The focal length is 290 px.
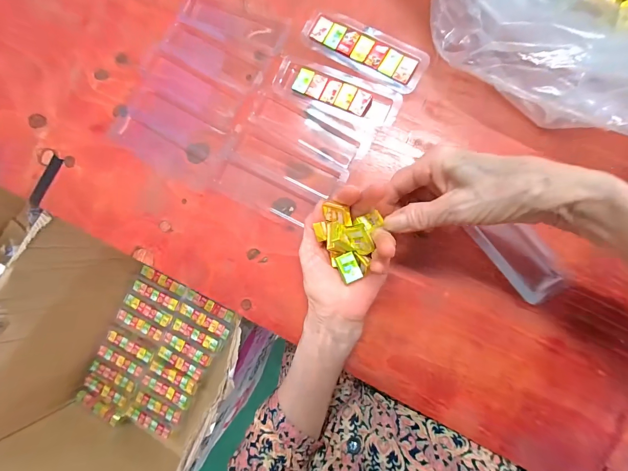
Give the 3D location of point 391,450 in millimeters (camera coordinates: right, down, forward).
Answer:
(77, 213, 288)

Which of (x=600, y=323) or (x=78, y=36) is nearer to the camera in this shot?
(x=600, y=323)

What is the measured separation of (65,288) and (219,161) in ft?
1.503

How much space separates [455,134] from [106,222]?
42.3cm

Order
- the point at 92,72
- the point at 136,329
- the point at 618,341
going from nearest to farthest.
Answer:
the point at 618,341
the point at 92,72
the point at 136,329

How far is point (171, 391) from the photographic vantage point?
0.678m

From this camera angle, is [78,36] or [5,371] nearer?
[78,36]

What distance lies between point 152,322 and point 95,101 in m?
0.518

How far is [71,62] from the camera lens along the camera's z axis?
37.9cm

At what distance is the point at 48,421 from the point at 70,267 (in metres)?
0.394

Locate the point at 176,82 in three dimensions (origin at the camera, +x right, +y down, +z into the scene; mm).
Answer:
(-168, -186, 354)

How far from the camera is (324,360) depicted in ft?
0.896

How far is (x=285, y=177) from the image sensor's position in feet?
1.054

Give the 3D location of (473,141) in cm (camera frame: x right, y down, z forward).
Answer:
(16.1, -9.5, 29.2)

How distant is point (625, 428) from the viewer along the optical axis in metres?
0.260

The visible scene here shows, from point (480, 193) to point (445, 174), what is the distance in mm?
29

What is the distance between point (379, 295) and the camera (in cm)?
30.5

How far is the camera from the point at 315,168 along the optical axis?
1.041 feet

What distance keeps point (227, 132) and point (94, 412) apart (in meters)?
0.795

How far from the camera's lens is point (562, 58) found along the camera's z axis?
0.747ft

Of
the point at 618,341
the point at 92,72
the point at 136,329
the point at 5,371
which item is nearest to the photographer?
the point at 618,341

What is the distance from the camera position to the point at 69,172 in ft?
1.217
